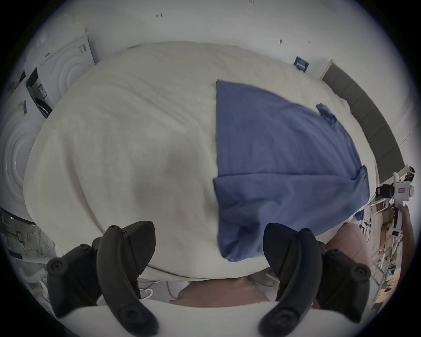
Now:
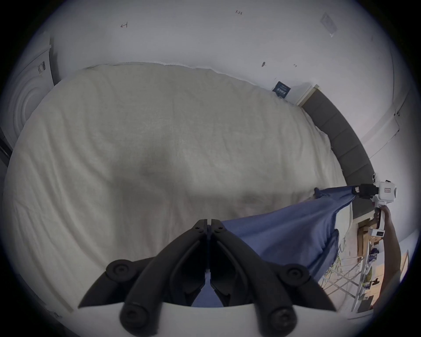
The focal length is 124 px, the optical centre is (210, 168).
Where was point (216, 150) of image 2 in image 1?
[250, 75]
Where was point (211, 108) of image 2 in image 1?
[242, 61]
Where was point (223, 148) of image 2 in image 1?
[255, 75]
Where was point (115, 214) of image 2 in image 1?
[185, 87]
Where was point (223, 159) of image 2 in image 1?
[256, 79]
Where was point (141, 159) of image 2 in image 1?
[202, 71]
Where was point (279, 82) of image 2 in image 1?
[297, 57]
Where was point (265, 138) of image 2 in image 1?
[285, 80]
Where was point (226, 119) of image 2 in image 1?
[255, 66]
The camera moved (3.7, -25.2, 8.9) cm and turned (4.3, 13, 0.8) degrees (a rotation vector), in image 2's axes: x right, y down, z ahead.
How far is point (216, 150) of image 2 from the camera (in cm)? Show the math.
Same point in image 1: (250, 75)
Lens distortion: too large to triangulate
Depth by eye ≈ 29.1 cm
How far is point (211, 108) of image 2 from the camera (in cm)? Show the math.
Same point in image 1: (242, 61)
Lens distortion: too large to triangulate
Depth by eye ≈ 37.1 cm
